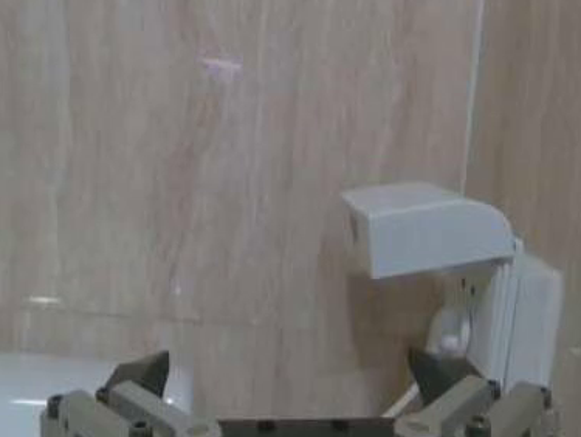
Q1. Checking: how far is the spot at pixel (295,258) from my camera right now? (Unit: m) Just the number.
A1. 0.453

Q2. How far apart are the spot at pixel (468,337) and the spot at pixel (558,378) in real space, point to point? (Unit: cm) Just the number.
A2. 6.7

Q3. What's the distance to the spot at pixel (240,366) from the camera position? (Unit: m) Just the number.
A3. 0.462

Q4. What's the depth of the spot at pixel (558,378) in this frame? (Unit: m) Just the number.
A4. 0.384

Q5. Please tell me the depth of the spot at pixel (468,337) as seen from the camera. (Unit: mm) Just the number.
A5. 402

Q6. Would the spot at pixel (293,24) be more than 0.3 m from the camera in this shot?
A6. Yes

